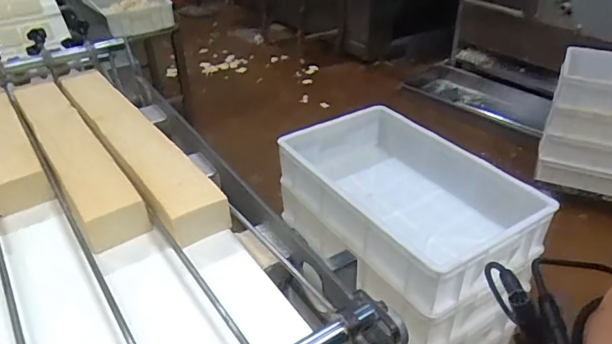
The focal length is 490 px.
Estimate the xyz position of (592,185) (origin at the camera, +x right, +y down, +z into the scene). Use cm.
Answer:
(134.1, 6.1, 228.8)

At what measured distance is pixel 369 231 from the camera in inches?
46.55

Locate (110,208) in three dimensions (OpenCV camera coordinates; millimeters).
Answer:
(-254, 47, 633)

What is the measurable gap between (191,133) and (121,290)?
1.137ft

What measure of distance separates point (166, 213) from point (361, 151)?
99.1 cm

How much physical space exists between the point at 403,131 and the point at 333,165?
0.810 ft

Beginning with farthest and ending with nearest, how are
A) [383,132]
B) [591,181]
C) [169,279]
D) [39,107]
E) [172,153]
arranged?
[591,181] > [383,132] > [39,107] > [172,153] > [169,279]

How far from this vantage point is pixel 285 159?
4.682ft

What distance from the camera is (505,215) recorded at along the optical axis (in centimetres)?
127.8

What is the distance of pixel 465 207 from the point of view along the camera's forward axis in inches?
52.71

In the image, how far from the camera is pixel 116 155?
0.76m

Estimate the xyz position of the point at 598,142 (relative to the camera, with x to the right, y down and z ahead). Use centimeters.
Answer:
(131.6, -13.4, 219.9)

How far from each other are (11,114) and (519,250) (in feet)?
3.75

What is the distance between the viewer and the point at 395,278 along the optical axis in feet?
4.01

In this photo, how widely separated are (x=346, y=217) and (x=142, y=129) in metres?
0.59

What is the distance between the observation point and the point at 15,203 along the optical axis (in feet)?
2.35

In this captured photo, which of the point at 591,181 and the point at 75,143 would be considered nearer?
the point at 75,143

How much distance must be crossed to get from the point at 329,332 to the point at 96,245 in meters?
0.33

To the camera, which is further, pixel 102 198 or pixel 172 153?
pixel 172 153

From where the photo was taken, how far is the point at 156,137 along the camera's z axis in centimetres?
79.5

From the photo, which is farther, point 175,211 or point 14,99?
point 14,99

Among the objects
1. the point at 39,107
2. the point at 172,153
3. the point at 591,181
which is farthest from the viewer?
the point at 591,181

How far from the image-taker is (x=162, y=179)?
2.237 ft
